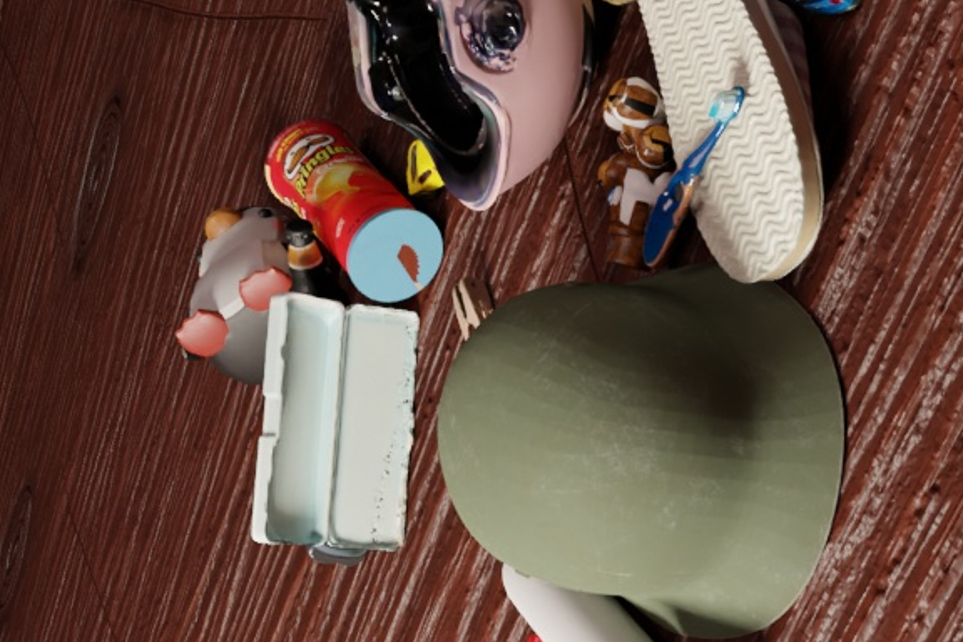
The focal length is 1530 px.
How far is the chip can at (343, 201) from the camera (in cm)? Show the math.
Edge pixels: (275, 136), (426, 286)
Physical size across the line of sight ≈ 18.2 cm
Size in pixels = √((426 − 275)² + (286 − 136)²) = 213 px
Depth = focal length × physical size / size in pixels = 1530 × 18.2 / 213 = 130.7 cm
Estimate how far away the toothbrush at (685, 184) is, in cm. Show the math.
Edge pixels: (738, 86), (644, 262)
Physical size across the line of sight ≈ 11.4 cm
Size in pixels = √((738 − 644)² + (262 − 86)²) = 200 px
Depth = focal length × physical size / size in pixels = 1530 × 11.4 / 200 = 87.2 cm
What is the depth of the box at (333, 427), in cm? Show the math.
Edge pixels: (346, 305), (329, 554)
Physical size across the line of sight ≈ 20.0 cm
Size in pixels = √((346 − 329)² + (554 − 305)²) = 250 px
Depth = focal length × physical size / size in pixels = 1530 × 20.0 / 250 = 122.4 cm
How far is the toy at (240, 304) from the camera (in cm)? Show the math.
Edge pixels: (277, 214), (221, 372)
Physical size across the line of sight ≈ 15.9 cm
Size in pixels = √((277 − 221)² + (372 − 214)²) = 168 px
Depth = focal length × physical size / size in pixels = 1530 × 15.9 / 168 = 144.8 cm
